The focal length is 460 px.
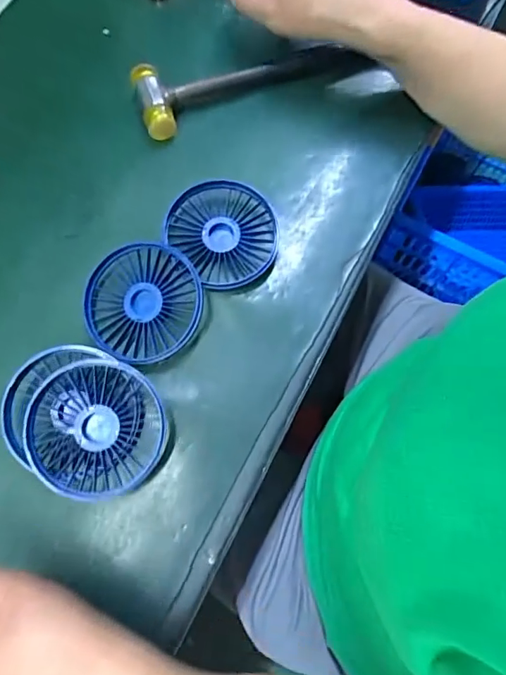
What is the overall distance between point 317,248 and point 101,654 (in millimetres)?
296

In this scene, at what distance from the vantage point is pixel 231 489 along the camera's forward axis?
311 millimetres

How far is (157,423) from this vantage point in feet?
1.004

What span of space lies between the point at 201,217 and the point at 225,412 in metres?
0.152

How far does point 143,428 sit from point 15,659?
134 millimetres

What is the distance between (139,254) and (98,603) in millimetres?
256

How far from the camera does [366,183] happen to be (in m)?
0.386

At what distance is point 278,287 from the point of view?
353 millimetres

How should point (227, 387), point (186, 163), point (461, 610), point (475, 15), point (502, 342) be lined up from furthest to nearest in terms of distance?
point (475, 15) → point (186, 163) → point (227, 387) → point (502, 342) → point (461, 610)

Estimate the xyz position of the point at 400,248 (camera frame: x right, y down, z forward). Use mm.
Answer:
(274, -166, 849)

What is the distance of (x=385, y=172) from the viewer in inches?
15.30

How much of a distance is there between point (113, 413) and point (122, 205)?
0.619 ft

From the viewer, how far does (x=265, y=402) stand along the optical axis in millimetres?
334

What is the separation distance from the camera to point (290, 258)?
1.179ft

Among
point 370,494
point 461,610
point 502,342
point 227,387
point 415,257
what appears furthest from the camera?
point 415,257

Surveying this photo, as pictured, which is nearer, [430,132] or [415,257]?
[430,132]

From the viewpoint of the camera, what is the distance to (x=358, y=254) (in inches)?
14.24

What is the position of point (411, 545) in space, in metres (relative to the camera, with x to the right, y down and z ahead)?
(0.083, 0.108, 0.239)

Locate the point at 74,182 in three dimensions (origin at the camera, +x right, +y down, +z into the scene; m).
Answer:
(-0.153, -0.133, 0.391)

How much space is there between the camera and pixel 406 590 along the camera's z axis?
234 mm

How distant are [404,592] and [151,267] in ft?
0.858

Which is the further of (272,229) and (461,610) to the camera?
(272,229)

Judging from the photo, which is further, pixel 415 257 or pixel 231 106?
pixel 415 257
